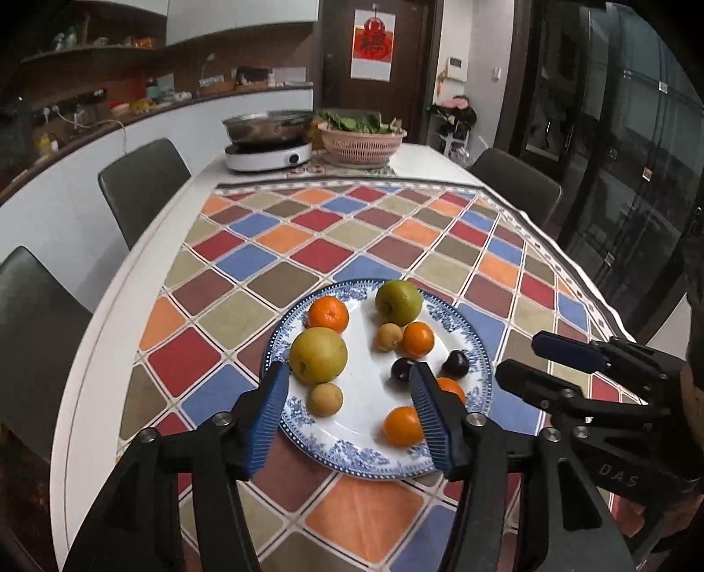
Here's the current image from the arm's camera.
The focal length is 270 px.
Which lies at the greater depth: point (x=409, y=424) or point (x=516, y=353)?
point (x=516, y=353)
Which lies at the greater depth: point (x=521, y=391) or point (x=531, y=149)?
point (x=531, y=149)
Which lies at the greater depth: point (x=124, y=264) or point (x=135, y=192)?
point (x=135, y=192)
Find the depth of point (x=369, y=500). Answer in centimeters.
16.2 centimeters
